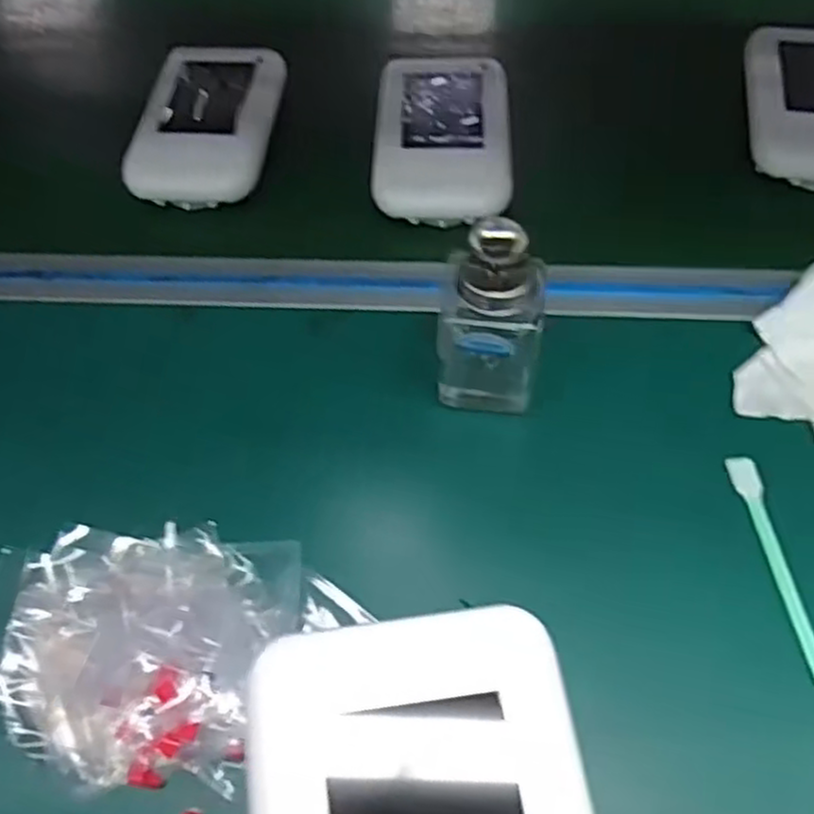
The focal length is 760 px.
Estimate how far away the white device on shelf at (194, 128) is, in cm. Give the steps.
Edge pixels: (128, 190), (281, 55)
Physical size ≈ 15.3 cm
Size in pixels = √((281 - 128)² + (190 - 55)²) = 204 px
Depth = focal length × physical size / size in pixels = 760 × 15.3 / 204 = 57.0 cm
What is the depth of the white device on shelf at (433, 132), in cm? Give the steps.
Edge pixels: (441, 57), (442, 228)
Physical size ≈ 12.4 cm
Size in pixels = √((442 - 441)² + (228 - 57)²) = 171 px
Depth = focal length × physical size / size in pixels = 760 × 12.4 / 171 = 55.1 cm
